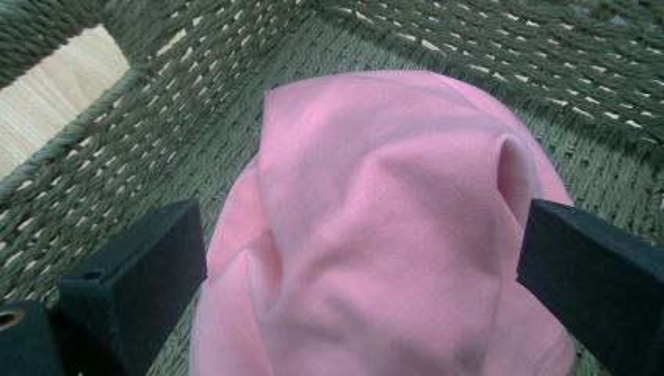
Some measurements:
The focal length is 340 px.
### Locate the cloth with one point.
(376, 220)

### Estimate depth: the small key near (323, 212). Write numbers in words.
not in this picture

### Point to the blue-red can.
can't see any blue-red can

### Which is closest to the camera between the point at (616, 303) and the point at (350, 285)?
the point at (616, 303)

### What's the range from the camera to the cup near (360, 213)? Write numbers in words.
no cup in view

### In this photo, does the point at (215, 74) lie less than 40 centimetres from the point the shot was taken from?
yes

